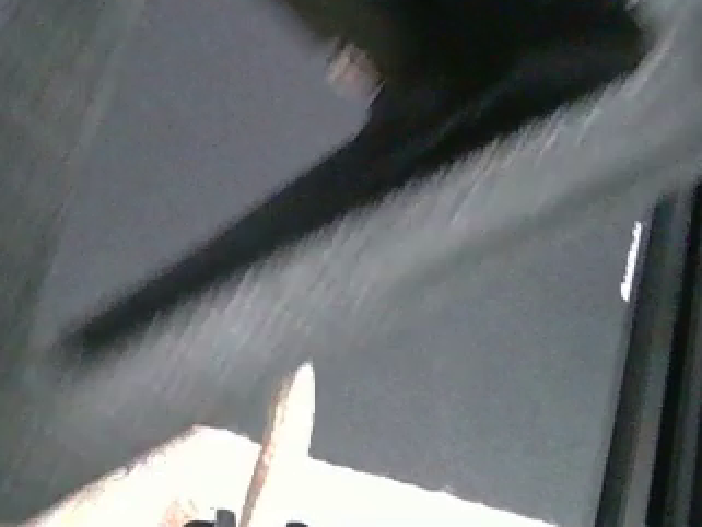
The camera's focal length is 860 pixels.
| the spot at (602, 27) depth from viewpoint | 6.7 centimetres |
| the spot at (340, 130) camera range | 29.1 centimetres |
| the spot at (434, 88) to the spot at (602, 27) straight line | 2.4 centimetres |
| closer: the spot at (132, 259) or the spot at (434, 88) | the spot at (434, 88) |
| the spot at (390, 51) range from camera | 8.9 centimetres |
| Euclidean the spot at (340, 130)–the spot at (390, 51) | 20.4 centimetres |
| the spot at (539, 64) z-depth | 7.5 centimetres |
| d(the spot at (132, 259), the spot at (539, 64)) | 16.8 centimetres |
